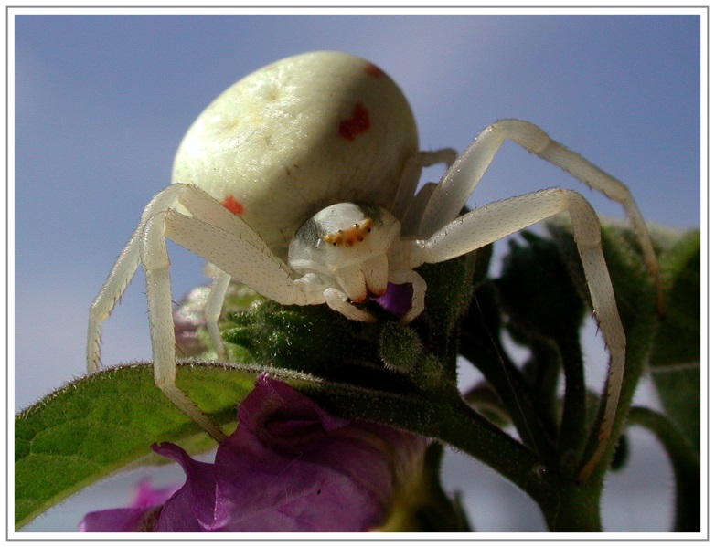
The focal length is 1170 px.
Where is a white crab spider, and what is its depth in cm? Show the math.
Position in the image: (338, 206)
Edges: (146, 206), (635, 206)
Size in the image = 635 − 146 = 489 px
Actual size ≈ 1.4 cm
Depth = focal length × actual size ÷ size in the image = 1170 × 1.4 ÷ 489 = 3.3 cm
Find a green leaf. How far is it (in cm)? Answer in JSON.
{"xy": [112, 428], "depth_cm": 3.1}
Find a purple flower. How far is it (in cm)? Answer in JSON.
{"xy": [281, 473], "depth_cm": 3.0}
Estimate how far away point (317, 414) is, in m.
0.031
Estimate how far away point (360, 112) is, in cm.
3.5
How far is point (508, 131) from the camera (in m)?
0.036
